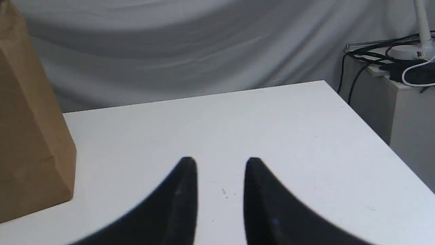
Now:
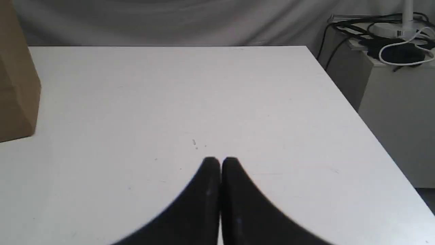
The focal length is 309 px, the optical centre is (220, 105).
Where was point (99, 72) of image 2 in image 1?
[128, 130]
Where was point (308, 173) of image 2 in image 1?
[343, 213]
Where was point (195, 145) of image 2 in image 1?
[225, 195]
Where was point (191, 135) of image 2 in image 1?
[220, 184]
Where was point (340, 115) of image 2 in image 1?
[369, 148]
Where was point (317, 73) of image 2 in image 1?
[339, 107]
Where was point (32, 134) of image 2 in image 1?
[71, 198]
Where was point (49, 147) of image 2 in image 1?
[86, 210]
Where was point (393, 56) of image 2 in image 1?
[417, 78]
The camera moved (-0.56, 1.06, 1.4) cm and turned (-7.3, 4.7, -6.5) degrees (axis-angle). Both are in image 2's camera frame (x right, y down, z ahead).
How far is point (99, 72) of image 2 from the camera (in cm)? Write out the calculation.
Same point in image 1: (128, 130)
Lens distortion: small
Without the rotation = (128, 130) rotated by (7.3, -4.7, 6.5) degrees = (100, 78)
Disparity in y = 78 - 72 = 6 px, too small to triangulate
Estimated depth ~ 58.0 cm
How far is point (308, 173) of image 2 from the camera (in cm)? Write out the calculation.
Same point in image 1: (343, 213)
Lens distortion: small
Without the rotation = (343, 213) rotated by (7.3, -4.7, 6.5) degrees = (301, 179)
Disparity in x = 301 - 308 = -7 px, too small to triangulate
Estimated depth ~ 38.2 cm
